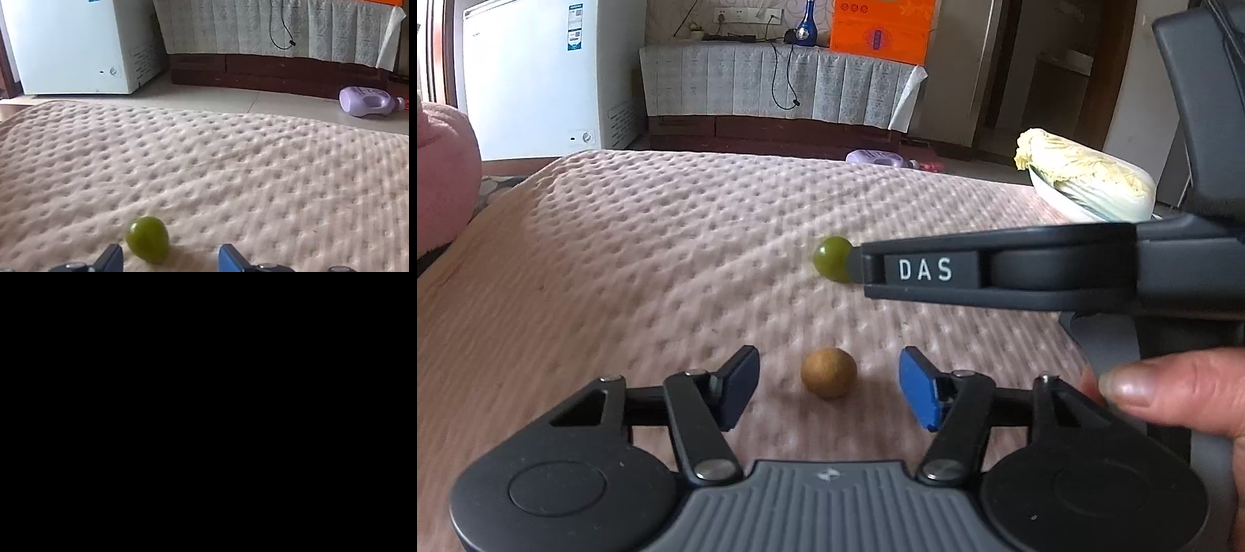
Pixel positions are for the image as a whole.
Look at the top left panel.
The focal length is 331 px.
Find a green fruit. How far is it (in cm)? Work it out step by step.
Location: (147, 238)
Endpoints: (130, 229), (169, 249)
Size in pixels = √((169 - 130)² + (249 - 229)²) = 44 px
Actual size ≈ 2.8 cm
Distance = focal length · actual size / size in pixels = 331 · 2.8 / 44 = 21.1 cm
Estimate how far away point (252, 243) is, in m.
0.207
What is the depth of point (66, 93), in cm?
185.6
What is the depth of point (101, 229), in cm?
23.3
